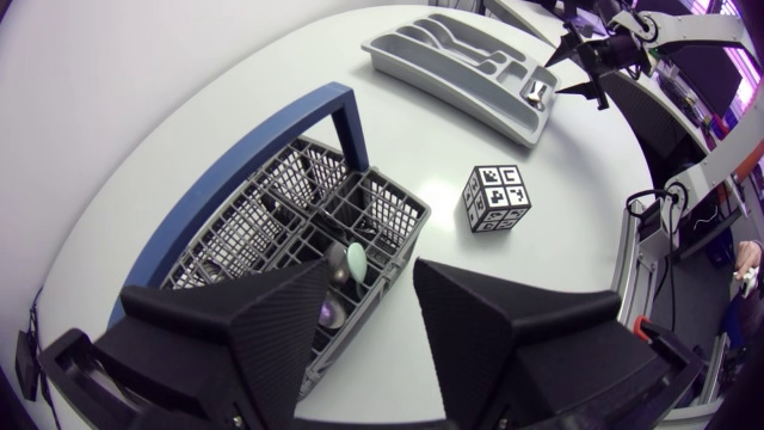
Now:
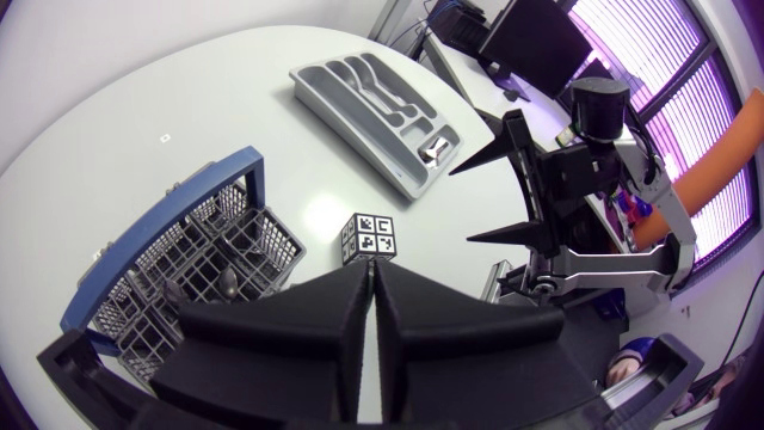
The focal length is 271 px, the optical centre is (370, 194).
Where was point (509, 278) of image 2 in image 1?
[646, 217]
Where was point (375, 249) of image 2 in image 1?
[507, 202]
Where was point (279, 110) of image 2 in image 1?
[364, 86]
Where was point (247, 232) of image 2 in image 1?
[352, 201]
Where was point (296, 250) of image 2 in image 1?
[418, 212]
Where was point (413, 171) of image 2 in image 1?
[521, 117]
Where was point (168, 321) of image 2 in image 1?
hidden
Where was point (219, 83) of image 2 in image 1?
[291, 77]
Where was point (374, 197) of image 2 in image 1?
[489, 153]
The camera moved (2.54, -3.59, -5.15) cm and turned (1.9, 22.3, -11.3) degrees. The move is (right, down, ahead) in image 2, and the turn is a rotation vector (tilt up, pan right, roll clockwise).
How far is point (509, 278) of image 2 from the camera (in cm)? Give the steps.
In image 1: (646, 217)
Lens distortion: too large to triangulate
Depth ≈ 44.6 cm
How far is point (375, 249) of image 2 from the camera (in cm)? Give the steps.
In image 1: (507, 202)
Lens distortion: too large to triangulate
Depth ≈ 36.1 cm
